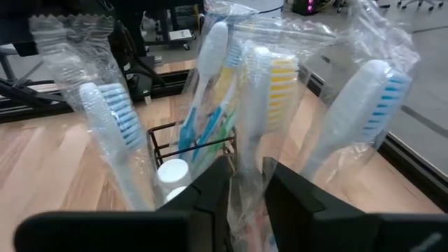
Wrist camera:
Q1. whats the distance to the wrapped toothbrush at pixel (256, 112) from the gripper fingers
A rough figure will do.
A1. Roughly 4 cm.

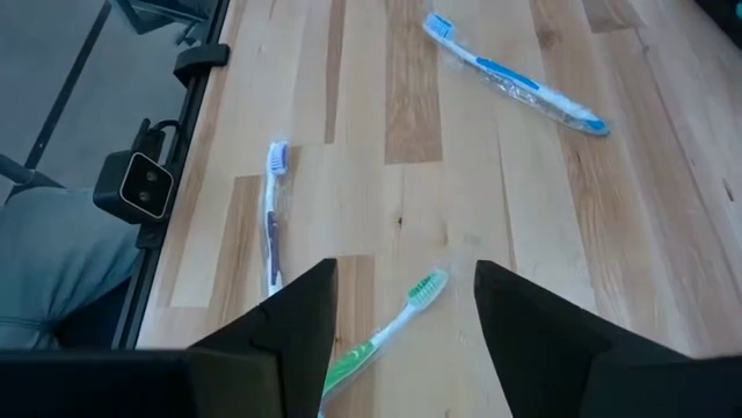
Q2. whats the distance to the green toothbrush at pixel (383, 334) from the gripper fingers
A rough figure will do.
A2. Roughly 15 cm.

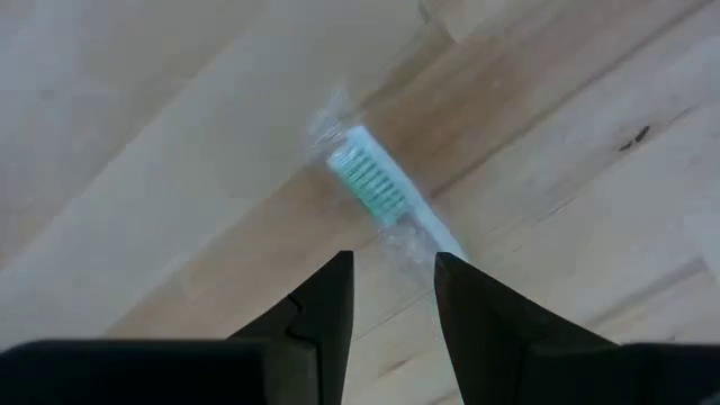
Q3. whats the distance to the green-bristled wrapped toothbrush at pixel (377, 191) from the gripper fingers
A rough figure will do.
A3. Roughly 3 cm.

